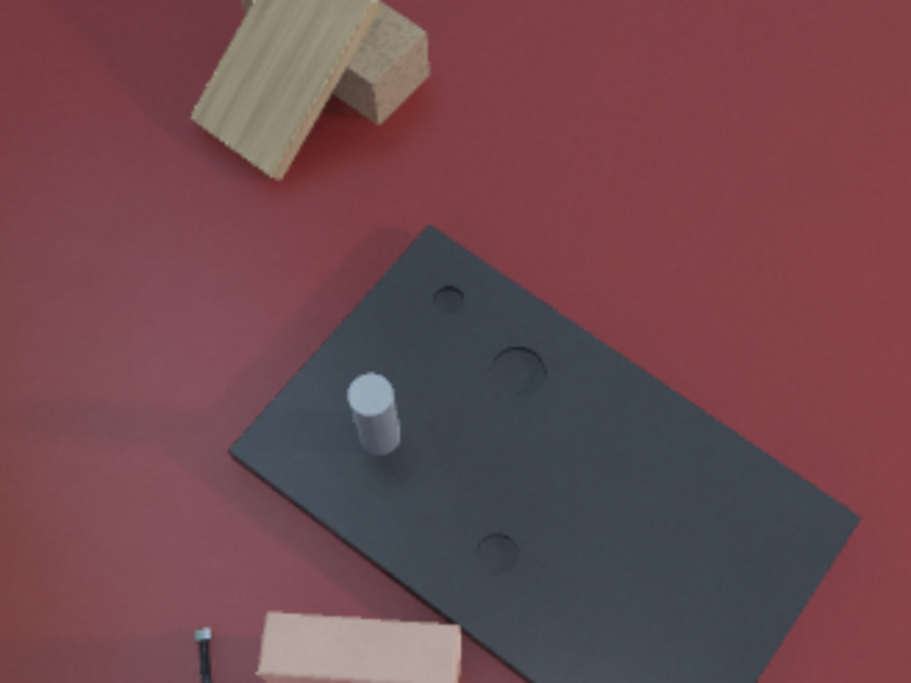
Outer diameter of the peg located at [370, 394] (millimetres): 15 millimetres
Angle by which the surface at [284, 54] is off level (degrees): 33 deg
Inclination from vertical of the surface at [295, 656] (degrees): 90 deg
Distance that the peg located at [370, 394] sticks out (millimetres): 42 millimetres
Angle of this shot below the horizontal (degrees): 67 deg
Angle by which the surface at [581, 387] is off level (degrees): 0 deg
